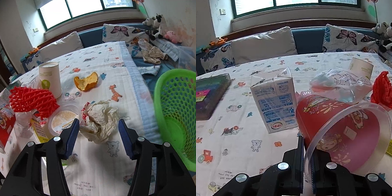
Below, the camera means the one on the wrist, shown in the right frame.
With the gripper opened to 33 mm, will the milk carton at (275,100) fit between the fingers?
no
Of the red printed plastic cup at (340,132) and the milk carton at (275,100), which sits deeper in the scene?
the milk carton
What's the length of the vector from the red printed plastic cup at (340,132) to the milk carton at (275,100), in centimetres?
11.1 cm
